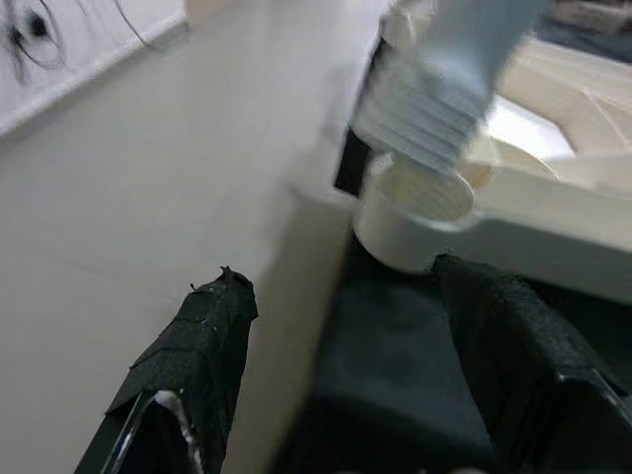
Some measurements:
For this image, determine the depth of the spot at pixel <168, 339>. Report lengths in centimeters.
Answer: 7.1 centimeters
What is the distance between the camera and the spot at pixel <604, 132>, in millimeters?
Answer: 328 millimeters
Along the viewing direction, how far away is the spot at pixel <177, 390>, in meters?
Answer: 0.060 meters
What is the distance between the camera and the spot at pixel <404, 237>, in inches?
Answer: 7.8 inches
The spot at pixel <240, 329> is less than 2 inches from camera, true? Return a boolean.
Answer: false
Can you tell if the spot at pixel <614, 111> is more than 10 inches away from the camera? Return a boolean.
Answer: true
